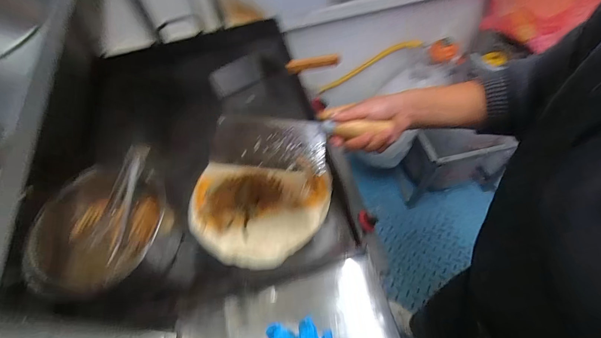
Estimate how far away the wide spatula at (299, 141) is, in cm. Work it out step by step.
Endpoints: (218, 120), (368, 127)
Physical size ≈ 21.0 cm
Apparent size = √((368 - 218)² + (127 - 120)²) = 150 px
Focal length ≈ 300 px
Distance = focal length · physical size / apparent size = 300 · 21.0 / 150 = 42.0 cm
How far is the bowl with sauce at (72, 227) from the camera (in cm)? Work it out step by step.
Endpoints: (30, 230), (157, 230)
Physical size ≈ 20.8 cm
Apparent size = 157 - 30 = 127 px
Distance = focal length · physical size / apparent size = 300 · 20.8 / 127 = 49.1 cm
